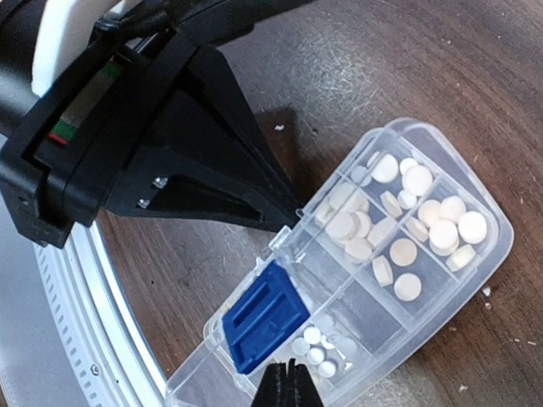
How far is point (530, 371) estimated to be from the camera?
0.089m

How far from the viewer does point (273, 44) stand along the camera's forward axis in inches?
6.34

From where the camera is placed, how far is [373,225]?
0.122 meters

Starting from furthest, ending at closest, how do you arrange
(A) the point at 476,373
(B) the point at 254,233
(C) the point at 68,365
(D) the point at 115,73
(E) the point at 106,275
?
1. (C) the point at 68,365
2. (E) the point at 106,275
3. (B) the point at 254,233
4. (A) the point at 476,373
5. (D) the point at 115,73

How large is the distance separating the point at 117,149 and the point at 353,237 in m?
0.093

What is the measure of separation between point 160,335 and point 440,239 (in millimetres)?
169

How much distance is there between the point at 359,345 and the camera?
121 millimetres

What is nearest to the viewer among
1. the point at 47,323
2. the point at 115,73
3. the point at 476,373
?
the point at 115,73

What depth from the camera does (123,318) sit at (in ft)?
0.654

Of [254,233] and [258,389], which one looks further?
[254,233]

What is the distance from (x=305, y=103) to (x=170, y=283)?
5.00 inches

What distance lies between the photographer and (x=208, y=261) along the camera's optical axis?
0.548 ft

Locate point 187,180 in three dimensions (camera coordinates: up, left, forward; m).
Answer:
(0.009, 0.033, 0.123)

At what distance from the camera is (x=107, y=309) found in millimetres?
208

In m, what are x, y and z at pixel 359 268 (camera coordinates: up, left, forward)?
(-0.027, -0.036, 0.124)

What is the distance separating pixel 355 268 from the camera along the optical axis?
4.92 inches

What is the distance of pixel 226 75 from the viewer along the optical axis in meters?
0.099

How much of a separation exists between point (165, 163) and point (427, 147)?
100mm

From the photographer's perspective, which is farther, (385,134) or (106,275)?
(106,275)

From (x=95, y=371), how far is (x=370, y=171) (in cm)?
26.1

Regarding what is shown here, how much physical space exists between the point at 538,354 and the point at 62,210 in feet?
0.578

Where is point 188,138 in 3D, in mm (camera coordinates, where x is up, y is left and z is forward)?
(18, 23, 83)
